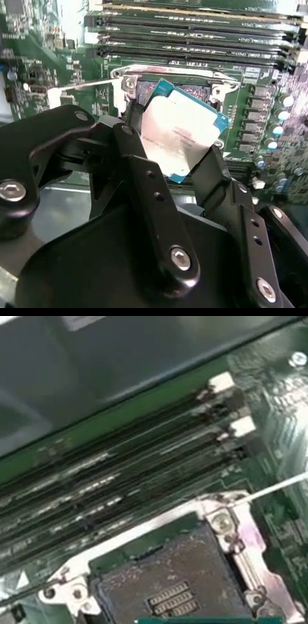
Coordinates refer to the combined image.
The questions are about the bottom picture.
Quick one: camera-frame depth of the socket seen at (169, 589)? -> Approximately 225 mm
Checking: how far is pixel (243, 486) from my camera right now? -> Approximately 230 mm
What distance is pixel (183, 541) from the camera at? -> Approximately 225 mm
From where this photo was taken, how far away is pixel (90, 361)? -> Approximately 161 mm
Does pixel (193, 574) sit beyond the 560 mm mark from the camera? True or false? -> False
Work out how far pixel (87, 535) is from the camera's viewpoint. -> Approximately 228 mm
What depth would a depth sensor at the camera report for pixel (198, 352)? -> Approximately 218 mm
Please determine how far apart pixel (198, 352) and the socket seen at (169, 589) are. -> Approximately 105 mm
